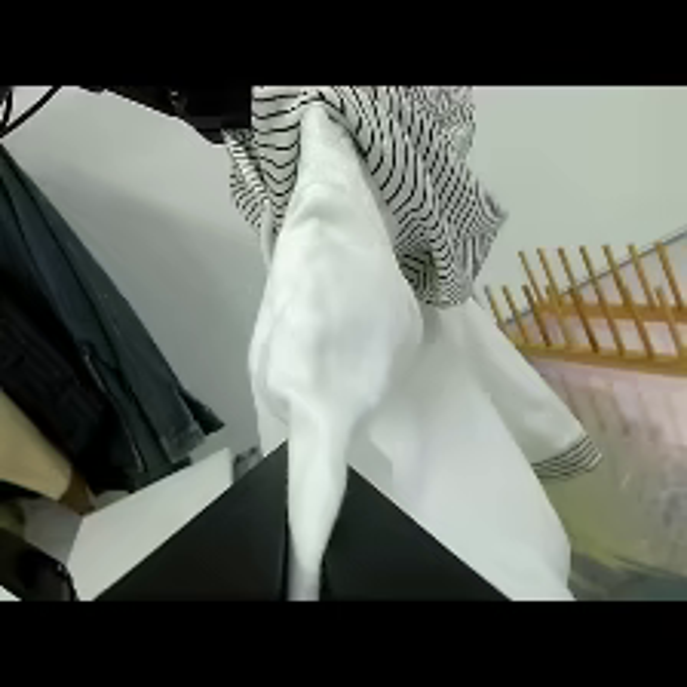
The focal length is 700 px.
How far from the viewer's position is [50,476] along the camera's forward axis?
4.104 feet

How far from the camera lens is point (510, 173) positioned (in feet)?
3.780

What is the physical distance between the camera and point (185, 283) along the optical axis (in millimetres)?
1220

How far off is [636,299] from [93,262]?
825 millimetres

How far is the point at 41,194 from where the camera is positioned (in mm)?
1133

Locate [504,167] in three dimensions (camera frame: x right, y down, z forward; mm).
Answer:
(337, -344, 1151)

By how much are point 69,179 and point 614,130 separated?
88.2 cm

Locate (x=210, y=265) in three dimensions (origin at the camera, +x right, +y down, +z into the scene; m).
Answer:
(-0.150, -0.193, 1.208)

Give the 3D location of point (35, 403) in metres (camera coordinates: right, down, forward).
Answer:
(-0.459, 0.044, 1.234)

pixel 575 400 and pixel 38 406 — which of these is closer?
pixel 575 400

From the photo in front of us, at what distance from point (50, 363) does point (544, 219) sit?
0.863m

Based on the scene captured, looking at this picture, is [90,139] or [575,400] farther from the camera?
[90,139]

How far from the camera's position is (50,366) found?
3.960 feet

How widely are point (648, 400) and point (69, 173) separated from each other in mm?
935

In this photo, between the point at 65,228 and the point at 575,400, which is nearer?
the point at 575,400

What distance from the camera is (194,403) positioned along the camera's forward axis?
120.6cm

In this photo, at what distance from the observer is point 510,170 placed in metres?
1.151

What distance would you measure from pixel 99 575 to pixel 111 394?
358mm

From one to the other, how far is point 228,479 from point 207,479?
0.048 metres

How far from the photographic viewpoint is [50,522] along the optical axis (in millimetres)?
1299

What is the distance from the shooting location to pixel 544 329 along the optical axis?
0.987 meters
